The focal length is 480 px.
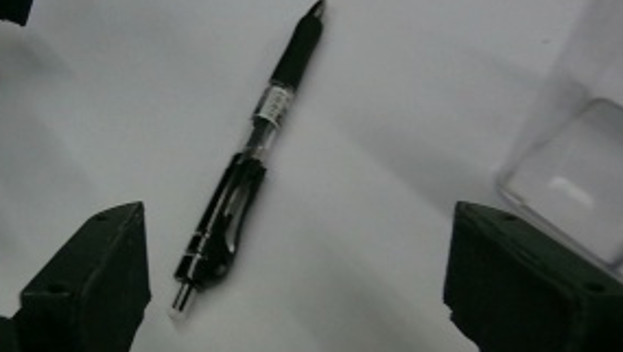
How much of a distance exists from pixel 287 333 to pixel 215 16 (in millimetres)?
154

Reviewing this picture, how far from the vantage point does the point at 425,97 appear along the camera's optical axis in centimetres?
19.2

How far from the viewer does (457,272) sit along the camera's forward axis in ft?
0.32

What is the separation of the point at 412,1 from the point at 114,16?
0.14 meters

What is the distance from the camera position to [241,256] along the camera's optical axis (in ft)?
0.52

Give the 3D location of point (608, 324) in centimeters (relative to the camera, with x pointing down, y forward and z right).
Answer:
(2.1, 7.0, 4.1)

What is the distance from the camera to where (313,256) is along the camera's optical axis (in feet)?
0.52

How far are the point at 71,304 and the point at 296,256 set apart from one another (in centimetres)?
10.1

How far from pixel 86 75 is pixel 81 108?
0.067 ft

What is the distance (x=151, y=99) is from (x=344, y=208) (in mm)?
97

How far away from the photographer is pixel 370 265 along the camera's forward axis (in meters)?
0.15

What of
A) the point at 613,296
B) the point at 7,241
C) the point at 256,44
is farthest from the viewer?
the point at 256,44

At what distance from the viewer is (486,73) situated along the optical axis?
0.20 meters

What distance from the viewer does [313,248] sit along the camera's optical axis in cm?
15.9

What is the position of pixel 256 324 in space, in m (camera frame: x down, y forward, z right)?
(0.047, 0.145, -0.017)

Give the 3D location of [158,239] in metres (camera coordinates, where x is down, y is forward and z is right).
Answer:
(0.023, 0.163, -0.054)

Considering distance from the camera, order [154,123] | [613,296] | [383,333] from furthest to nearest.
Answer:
1. [154,123]
2. [383,333]
3. [613,296]

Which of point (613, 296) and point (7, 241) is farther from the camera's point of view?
point (7, 241)

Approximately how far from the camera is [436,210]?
165 mm

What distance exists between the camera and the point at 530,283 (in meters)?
0.08

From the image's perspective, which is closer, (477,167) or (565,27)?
(477,167)

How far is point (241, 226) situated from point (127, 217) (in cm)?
7.6

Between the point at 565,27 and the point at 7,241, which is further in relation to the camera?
the point at 565,27
